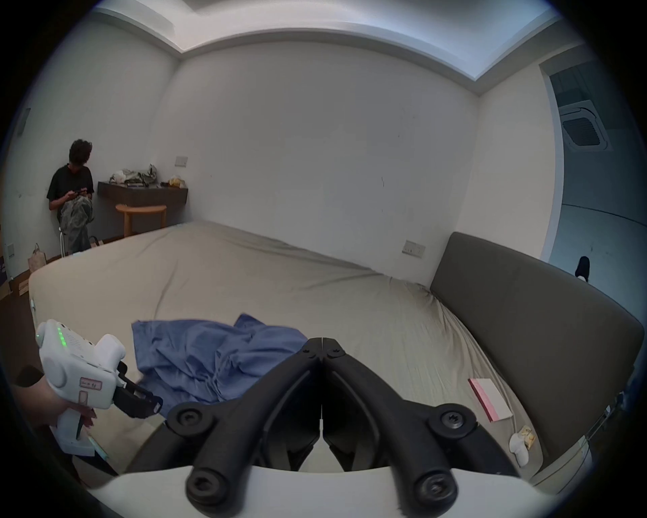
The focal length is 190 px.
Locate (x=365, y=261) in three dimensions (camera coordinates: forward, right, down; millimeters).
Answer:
(1426, 314, 14)

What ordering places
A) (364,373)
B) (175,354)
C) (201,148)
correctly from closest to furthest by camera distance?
(364,373), (175,354), (201,148)

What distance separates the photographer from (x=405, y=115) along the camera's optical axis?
1.090 meters

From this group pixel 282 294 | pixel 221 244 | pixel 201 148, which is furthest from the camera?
pixel 201 148

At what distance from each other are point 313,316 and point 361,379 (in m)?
0.625

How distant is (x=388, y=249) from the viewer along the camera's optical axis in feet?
4.539

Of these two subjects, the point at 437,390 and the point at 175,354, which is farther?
the point at 437,390

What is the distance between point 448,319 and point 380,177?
1.033m

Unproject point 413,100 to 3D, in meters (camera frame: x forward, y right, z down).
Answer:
(1.039, 0.703, -1.234)

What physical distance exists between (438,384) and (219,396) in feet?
2.016

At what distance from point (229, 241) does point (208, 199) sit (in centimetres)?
62.8

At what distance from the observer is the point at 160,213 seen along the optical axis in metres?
1.102

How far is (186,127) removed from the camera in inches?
48.44

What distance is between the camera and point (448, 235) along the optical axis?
4.248 feet

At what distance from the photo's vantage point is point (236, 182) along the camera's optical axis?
135.2cm

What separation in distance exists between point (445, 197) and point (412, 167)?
1.152ft

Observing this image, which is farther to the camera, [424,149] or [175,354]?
[424,149]

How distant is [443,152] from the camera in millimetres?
1131

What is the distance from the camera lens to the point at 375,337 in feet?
2.089

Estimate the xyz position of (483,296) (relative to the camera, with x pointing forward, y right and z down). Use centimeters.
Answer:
(77.2, 84.8, 19.6)

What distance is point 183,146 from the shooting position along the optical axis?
1.287 meters

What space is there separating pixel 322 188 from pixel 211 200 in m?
0.955

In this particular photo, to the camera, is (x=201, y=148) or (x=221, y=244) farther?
(x=201, y=148)
